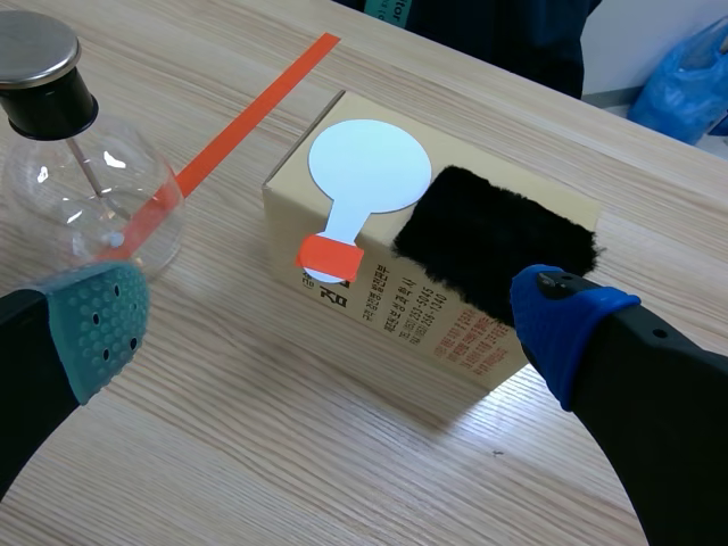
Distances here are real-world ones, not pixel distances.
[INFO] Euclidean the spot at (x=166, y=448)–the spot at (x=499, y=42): 55.2 cm.
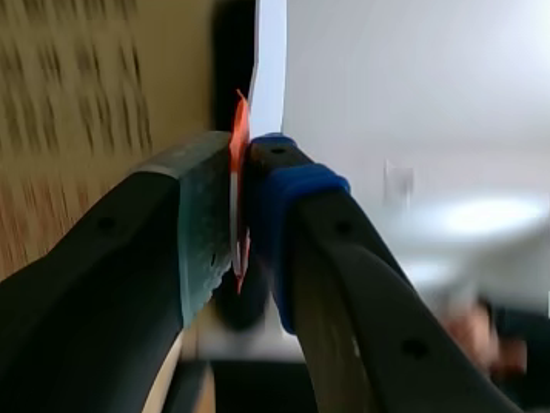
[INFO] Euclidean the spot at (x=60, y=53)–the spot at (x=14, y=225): 5.2 cm.
